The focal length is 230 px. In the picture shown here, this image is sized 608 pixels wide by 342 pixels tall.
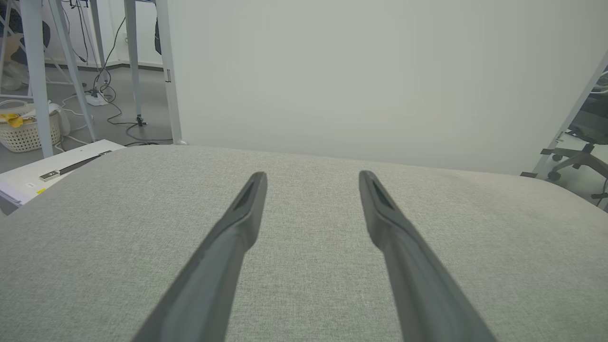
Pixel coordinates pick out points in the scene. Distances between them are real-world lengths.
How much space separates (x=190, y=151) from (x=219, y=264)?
39.4 cm

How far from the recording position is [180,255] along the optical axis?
0.22 m

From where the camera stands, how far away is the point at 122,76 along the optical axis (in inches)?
77.14

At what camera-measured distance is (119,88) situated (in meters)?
1.69

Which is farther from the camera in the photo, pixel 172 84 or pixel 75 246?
pixel 172 84

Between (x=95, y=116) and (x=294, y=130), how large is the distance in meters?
1.27

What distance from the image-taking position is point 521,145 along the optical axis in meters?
0.66

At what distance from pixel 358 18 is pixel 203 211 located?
0.52 meters

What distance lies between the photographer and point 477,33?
0.53 meters

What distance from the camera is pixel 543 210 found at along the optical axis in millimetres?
402

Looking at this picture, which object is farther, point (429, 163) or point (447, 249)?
point (429, 163)

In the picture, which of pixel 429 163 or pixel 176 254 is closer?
pixel 176 254

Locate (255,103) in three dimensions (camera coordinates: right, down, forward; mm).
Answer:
(-126, -160, 618)

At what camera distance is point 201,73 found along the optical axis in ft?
1.92

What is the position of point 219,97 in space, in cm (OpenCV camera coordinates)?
(-22.1, -17.7, 61.3)

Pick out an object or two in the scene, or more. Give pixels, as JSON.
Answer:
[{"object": "basket", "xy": [26, 130]}]

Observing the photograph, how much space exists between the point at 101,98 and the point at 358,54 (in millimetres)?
1609

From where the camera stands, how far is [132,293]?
0.19 metres
